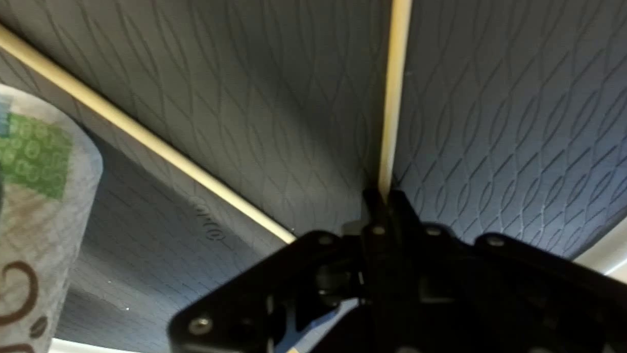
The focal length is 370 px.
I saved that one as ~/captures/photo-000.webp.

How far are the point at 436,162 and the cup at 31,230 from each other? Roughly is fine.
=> 15 cm
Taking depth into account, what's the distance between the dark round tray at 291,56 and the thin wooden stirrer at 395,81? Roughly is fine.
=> 4 cm
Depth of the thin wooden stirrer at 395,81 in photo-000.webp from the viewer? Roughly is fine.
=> 13 cm
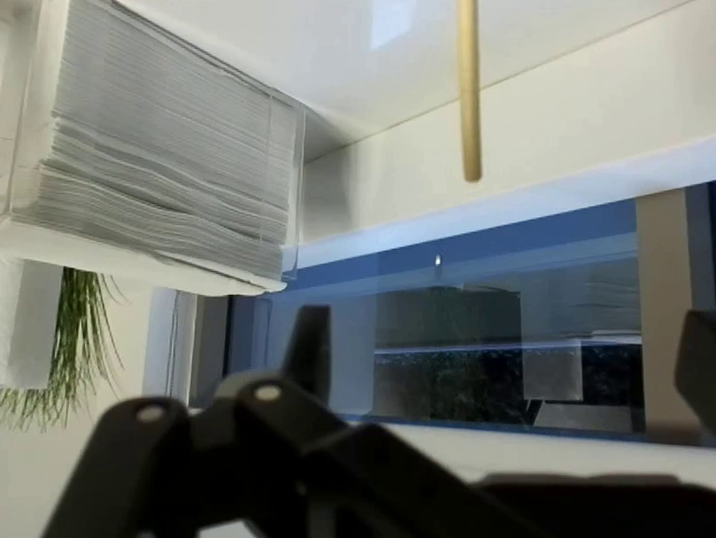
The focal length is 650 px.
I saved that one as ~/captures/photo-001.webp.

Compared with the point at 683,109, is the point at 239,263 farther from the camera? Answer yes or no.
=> yes
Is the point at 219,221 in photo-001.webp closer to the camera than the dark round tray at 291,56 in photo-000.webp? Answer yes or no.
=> no
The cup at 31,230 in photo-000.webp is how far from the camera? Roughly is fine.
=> 11 cm
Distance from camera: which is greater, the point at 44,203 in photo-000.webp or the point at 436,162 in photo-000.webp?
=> the point at 436,162 in photo-000.webp
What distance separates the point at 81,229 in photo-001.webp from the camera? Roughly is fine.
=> 46 cm
